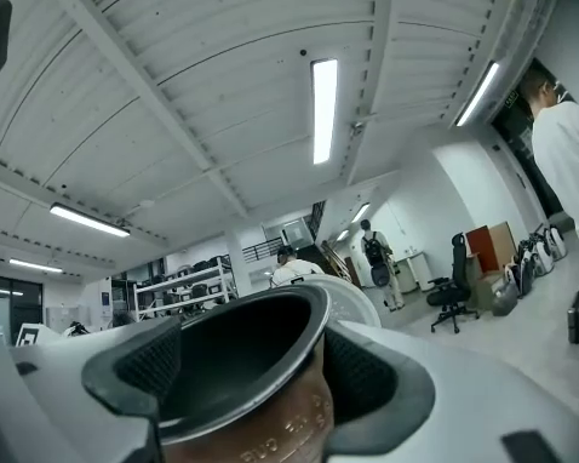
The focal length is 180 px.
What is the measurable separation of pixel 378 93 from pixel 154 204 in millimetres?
3244

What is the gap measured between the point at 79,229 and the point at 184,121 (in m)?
2.786

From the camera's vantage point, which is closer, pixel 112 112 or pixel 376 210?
pixel 112 112

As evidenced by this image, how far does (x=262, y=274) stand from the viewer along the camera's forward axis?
24.169ft

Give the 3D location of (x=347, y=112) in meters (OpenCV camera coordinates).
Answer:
(0.755, -1.444, 2.039)

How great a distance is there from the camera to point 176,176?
6.510 ft

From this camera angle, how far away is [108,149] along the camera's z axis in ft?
3.926

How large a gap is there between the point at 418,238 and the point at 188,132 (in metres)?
4.275

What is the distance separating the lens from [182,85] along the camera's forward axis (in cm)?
109.7

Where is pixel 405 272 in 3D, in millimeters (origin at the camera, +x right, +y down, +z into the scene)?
(2617, 883, 3883)

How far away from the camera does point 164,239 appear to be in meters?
3.311

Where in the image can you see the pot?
[258, 439]

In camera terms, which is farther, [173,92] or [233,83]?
[233,83]

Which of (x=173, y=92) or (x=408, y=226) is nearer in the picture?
(x=173, y=92)

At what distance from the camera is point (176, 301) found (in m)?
2.804

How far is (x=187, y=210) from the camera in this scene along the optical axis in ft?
8.937

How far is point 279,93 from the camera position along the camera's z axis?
1.552 meters

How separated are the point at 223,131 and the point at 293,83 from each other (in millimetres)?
864
